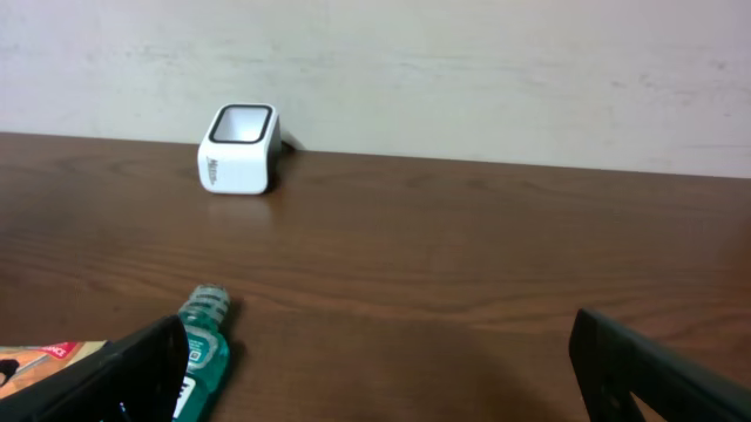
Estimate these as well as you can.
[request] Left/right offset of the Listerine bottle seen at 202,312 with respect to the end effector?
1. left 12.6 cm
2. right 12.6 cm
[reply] 1.
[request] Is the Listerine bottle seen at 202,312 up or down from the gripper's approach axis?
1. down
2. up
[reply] 1.
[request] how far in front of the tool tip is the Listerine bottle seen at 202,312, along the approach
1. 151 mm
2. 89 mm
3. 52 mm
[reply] 1.
